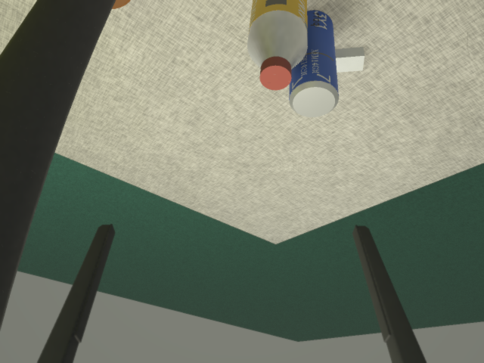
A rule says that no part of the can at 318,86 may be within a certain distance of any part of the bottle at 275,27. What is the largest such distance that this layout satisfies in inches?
0.3in
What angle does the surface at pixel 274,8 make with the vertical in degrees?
0°
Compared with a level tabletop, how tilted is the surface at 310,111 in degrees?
0°
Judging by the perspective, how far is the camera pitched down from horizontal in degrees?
33°
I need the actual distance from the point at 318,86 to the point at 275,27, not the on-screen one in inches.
2.9in
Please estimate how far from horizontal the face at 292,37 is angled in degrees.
60°
